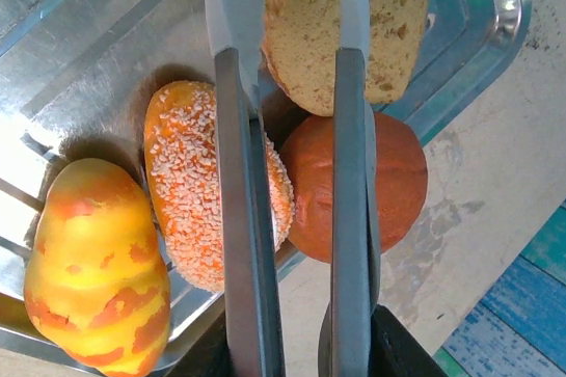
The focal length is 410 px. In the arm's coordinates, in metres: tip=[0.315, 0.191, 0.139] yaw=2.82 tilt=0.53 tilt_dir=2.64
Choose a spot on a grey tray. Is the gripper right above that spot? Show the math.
Grey tray: pixel (82, 34)
Where the gripper would land: (194, 170)
Gap right in the image ~ -0.024 m
Gap up in the image ~ 0.046 m
Image right, in the arm's axes = (cos(yaw), sin(yaw)) = (cos(2.82), sin(2.82)) = (-0.949, 0.316)
Image up, in the arm's axes = (-sin(yaw), cos(yaw)) = (-0.316, -0.949)
Move = gap right * image right + gap up * image up = -0.024 * (-0.949, 0.316) + 0.046 * (-0.316, -0.949) = (0.008, -0.051) m
New position = tip + move = (0.315, 0.191) + (0.008, -0.051) = (0.323, 0.140) m
Distance to move = sqrt(0.008**2 + (-0.051)**2) = 0.052 m
Lined up (within 0.02 m)? 0.052 >= 0.02, so no
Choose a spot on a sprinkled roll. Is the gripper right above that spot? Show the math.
Sprinkled roll: pixel (185, 181)
Where the gripper would land: (194, 170)
Gap right in the image ~ -0.004 m
Gap up in the image ~ -0.003 m
Image right, in the arm's axes = (cos(yaw), sin(yaw)) = (cos(2.82), sin(2.82)) = (-0.949, 0.316)
Image up, in the arm's axes = (-sin(yaw), cos(yaw)) = (-0.316, -0.949)
Move = gap right * image right + gap up * image up = -0.004 * (-0.949, 0.316) + (-0.003) * (-0.316, -0.949) = (0.005, 0.002) m
New position = tip + move = (0.315, 0.191) + (0.005, 0.002) = (0.320, 0.193) m
Distance to move = sqrt(0.005**2 + 0.002**2) = 0.005 m
Lined up (within 0.02 m)? 0.005 < 0.02, so yes
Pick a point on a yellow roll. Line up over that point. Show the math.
Yellow roll: pixel (97, 265)
Where the gripper would land: (194, 170)
Gap right in the image ~ -0.045 m
Gap up in the image ~ -0.038 m
Image right, in the arm's axes = (cos(yaw), sin(yaw)) = (cos(2.82), sin(2.82)) = (-0.949, 0.316)
Image up, in the arm's axes = (-sin(yaw), cos(yaw)) = (-0.316, -0.949)
Move = gap right * image right + gap up * image up = -0.045 * (-0.949, 0.316) + (-0.038) * (-0.316, -0.949) = (0.055, 0.022) m
New position = tip + move = (0.315, 0.191) + (0.055, 0.022) = (0.370, 0.213) m
Distance to move = sqrt(0.055**2 + 0.022**2) = 0.059 m
Lined up before moving (within 0.02 m)? 0.059 >= 0.02, so no
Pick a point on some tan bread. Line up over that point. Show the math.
Tan bread: pixel (394, 5)
Where the gripper would land: (194, 170)
Gap right in the image ~ 0.110 m
Gap up in the image ~ 0.047 m
Image right, in the arm's axes = (cos(yaw), sin(yaw)) = (cos(2.82), sin(2.82)) = (-0.949, 0.316)
Image up, in the arm's axes = (-sin(yaw), cos(yaw)) = (-0.316, -0.949)
Move = gap right * image right + gap up * image up = 0.110 * (-0.949, 0.316) + 0.047 * (-0.316, -0.949) = (-0.119, -0.010) m
New position = tip + move = (0.315, 0.191) + (-0.119, -0.010) = (0.196, 0.181) m
Distance to move = sqrt((-0.119)**2 + (-0.010)**2) = 0.119 m
Lined up before moving (within 0.02 m)? 0.119 >= 0.02, so no
